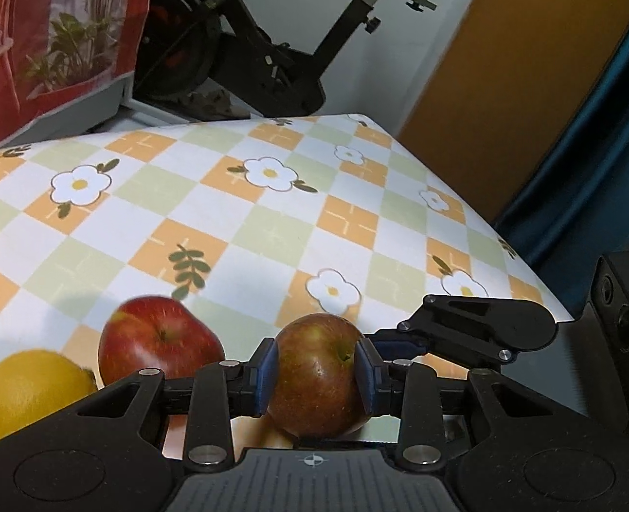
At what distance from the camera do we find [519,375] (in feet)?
0.529

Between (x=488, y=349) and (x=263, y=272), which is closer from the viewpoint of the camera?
(x=488, y=349)

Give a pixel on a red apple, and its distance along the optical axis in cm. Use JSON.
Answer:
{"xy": [159, 339], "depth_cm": 14.1}

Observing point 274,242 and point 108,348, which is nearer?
point 108,348

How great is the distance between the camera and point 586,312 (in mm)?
167

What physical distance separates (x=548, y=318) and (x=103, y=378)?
0.240 meters

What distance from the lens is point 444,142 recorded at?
0.753 m

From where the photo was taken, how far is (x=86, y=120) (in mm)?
901

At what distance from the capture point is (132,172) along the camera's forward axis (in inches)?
11.15

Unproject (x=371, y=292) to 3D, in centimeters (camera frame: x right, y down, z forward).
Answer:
(4.5, 2.8, 28.1)

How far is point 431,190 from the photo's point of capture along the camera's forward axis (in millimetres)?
434

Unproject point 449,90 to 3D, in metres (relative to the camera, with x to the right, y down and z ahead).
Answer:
(0.287, -0.353, 0.682)

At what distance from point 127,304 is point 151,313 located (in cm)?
1.6

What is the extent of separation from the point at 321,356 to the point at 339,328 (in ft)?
0.063

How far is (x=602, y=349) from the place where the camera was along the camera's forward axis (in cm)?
14.2

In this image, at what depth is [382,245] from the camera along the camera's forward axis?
32.4cm

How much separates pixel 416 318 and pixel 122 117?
1.255 meters

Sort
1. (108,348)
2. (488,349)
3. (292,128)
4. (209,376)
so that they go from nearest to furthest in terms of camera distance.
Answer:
(209,376), (108,348), (488,349), (292,128)
